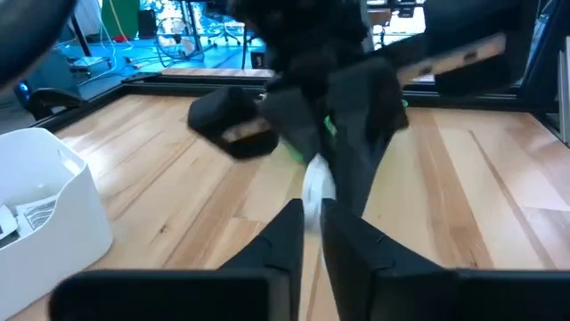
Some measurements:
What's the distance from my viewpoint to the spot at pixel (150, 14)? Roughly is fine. about 421 centimeters
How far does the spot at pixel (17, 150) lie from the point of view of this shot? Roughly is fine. about 28 centimeters
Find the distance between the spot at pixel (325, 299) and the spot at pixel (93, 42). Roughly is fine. about 520 centimeters
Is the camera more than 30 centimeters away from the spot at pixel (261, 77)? yes
